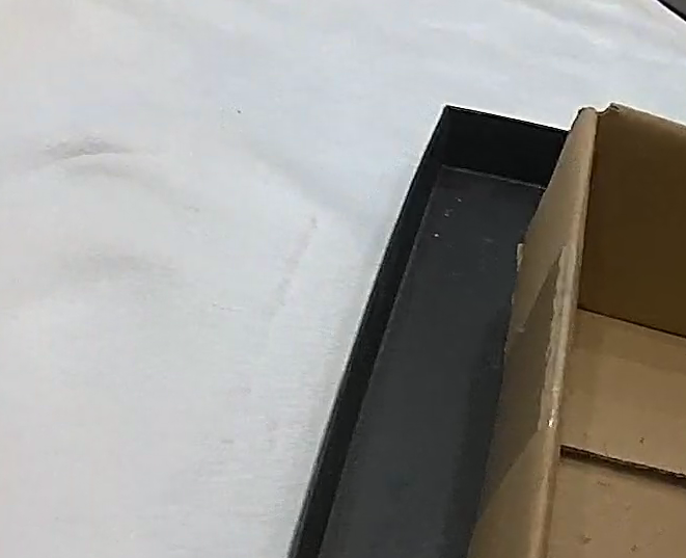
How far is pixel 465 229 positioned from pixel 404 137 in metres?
0.071

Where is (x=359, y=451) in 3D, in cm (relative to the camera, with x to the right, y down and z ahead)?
(0.5, 5.9, 26.3)

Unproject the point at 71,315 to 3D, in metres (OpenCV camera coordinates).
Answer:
(-0.113, 0.010, 0.308)

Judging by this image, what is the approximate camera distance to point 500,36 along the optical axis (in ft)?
1.521

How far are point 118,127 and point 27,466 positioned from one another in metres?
0.196

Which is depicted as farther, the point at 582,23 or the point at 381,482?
the point at 582,23

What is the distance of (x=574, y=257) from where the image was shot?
19.0 cm

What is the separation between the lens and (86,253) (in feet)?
1.088

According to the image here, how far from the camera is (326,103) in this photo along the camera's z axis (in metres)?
0.405

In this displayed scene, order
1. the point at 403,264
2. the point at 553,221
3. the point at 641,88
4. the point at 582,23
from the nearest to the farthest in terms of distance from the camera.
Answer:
the point at 553,221 → the point at 403,264 → the point at 641,88 → the point at 582,23

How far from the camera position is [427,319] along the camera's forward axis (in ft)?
0.997

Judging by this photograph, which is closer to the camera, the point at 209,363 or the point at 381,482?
the point at 381,482

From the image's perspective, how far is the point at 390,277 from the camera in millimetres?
298

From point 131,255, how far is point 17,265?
55 mm

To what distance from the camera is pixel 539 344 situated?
0.186 metres

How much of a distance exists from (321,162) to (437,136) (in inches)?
2.43

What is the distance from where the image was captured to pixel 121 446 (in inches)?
10.47

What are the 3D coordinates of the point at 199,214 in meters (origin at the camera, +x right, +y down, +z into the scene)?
(-0.065, -0.030, 0.345)

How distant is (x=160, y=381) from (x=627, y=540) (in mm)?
177

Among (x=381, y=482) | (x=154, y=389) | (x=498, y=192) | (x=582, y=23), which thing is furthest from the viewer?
(x=582, y=23)

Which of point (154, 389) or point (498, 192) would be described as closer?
point (154, 389)

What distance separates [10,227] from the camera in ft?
1.133

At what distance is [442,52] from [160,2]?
195 millimetres
